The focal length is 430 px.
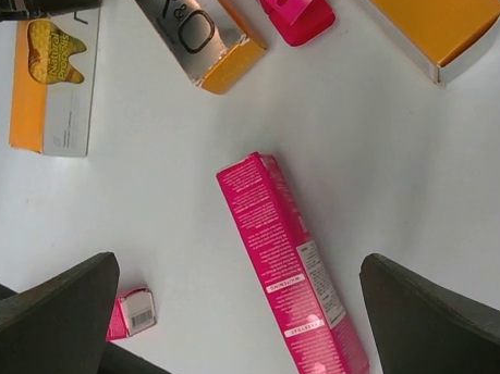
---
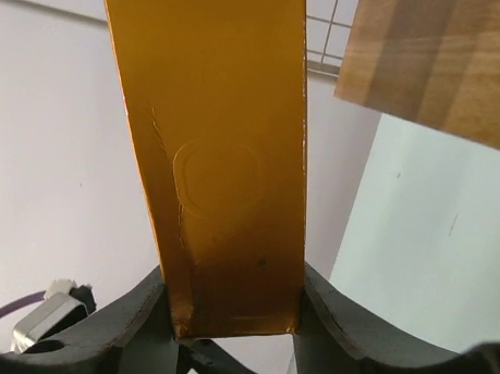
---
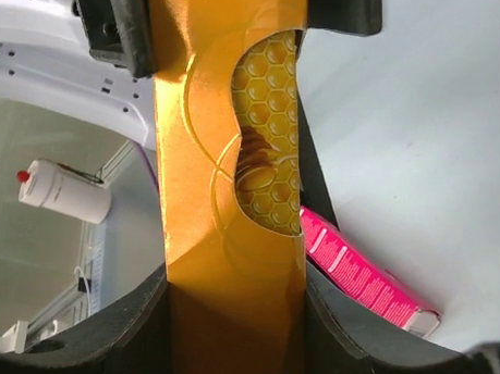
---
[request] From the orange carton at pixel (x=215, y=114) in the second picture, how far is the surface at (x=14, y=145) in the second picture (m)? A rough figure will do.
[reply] ~0.67 m
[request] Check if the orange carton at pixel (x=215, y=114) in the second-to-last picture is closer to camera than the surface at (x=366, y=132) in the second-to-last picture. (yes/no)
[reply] yes
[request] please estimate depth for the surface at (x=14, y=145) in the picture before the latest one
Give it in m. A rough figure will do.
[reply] ~0.65 m
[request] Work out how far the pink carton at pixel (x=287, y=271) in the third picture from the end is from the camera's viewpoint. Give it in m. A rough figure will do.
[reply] ~0.26 m
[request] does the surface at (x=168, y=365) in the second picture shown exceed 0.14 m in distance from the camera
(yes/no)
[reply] no
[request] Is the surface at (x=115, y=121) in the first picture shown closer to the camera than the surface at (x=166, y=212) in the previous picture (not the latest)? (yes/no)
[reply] no
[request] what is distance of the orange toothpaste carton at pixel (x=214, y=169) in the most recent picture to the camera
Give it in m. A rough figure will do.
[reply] ~0.11 m
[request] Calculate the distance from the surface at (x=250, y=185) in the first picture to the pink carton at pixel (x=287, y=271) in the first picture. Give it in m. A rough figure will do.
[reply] ~0.06 m
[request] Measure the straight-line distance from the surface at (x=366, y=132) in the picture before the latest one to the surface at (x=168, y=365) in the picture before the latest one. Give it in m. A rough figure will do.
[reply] ~0.67 m
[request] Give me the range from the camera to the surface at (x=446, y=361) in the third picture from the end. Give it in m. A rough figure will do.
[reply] ~0.09 m
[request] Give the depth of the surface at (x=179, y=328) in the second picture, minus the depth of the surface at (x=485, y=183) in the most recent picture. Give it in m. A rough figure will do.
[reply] -0.22 m
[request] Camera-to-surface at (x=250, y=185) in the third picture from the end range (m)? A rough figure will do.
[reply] ~0.27 m
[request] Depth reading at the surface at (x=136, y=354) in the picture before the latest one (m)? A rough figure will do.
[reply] ~0.07 m
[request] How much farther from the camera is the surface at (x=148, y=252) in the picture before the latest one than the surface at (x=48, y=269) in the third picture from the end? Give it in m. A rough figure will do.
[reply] 0.35 m
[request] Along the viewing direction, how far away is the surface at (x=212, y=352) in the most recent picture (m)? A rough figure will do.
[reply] ~0.11 m
